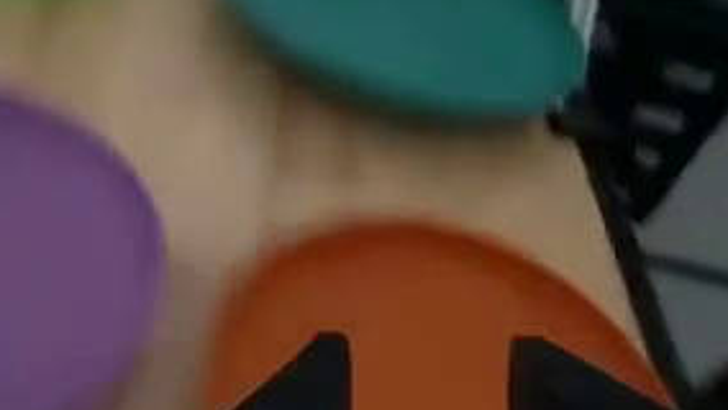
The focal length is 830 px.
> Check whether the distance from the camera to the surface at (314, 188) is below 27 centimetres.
no
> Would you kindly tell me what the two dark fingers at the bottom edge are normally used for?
They are normally used for gripping and holding objects.
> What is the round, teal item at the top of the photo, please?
It looks like a plate.
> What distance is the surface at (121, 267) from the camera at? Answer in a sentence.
That's 35.1 centimetres.
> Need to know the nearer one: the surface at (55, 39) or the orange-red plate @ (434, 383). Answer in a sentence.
The orange-red plate @ (434, 383) is nearer.
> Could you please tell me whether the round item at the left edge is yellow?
No, it's purple.
